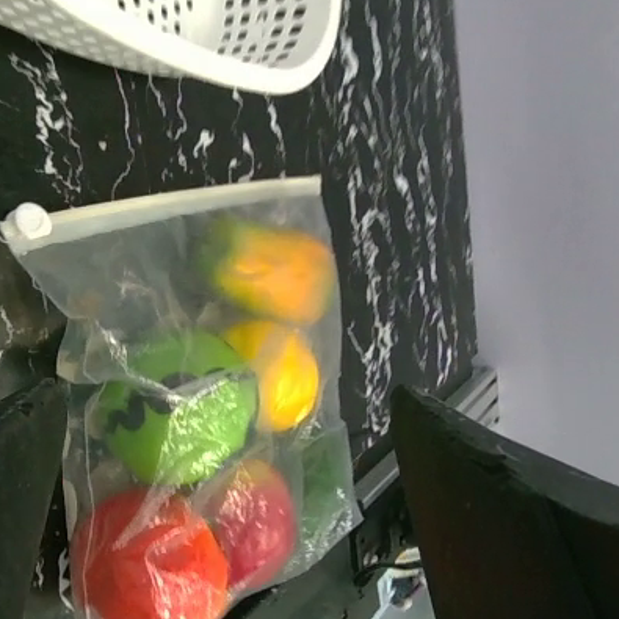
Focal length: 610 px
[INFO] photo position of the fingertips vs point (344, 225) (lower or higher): lower
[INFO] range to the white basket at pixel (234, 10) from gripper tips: 12.1 inches
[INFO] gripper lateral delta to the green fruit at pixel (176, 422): 1.1 inches left
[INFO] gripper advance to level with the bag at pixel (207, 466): 2.1 inches
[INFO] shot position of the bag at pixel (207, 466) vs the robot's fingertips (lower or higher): lower
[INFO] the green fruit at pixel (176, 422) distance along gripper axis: 2.5 inches
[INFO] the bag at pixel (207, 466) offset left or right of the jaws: 0.5 inches left
